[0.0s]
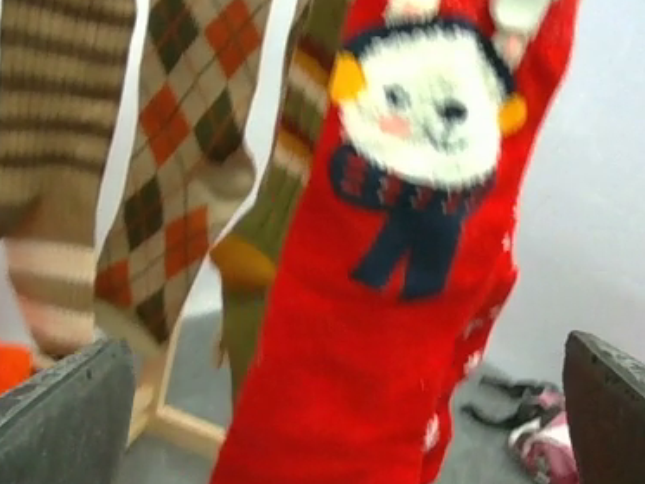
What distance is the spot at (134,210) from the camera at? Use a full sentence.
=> The image puts the spot at (134,210) at a depth of 51.0 centimeters.
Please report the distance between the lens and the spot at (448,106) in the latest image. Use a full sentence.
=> Seen from the camera, the spot at (448,106) in the latest image lies at a depth of 19.5 centimeters.
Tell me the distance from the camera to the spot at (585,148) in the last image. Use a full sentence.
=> In camera coordinates, the spot at (585,148) in the last image has a depth of 86.9 centimeters.
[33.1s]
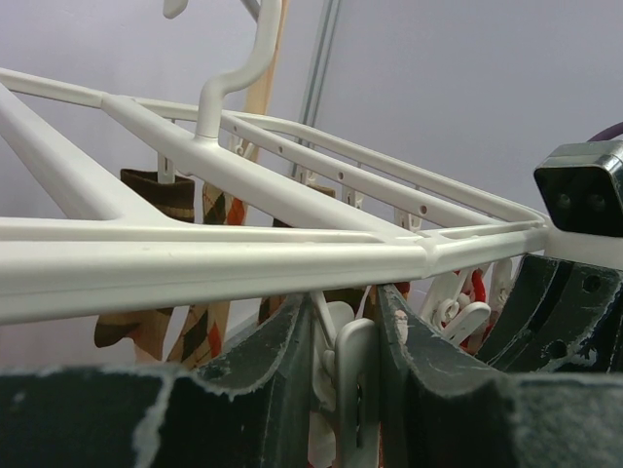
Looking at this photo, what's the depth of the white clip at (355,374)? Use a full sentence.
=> Looking through the camera, the white clip at (355,374) is about 11.7 centimeters away.
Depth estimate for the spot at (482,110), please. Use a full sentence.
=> In camera coordinates, the spot at (482,110) has a depth of 79.5 centimeters.
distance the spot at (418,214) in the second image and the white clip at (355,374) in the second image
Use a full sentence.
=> Between the spot at (418,214) in the second image and the white clip at (355,374) in the second image, the distance is 15.2 centimeters.
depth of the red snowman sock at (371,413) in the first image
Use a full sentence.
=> In camera coordinates, the red snowman sock at (371,413) in the first image has a depth of 24.1 centimeters.
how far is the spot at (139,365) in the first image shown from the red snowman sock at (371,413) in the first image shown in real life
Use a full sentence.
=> From the red snowman sock at (371,413) in the first image shown to the spot at (139,365) in the first image shown it is 41.2 centimeters.
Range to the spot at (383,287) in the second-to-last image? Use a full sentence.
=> The spot at (383,287) in the second-to-last image lies at roughly 21.9 centimeters from the camera.
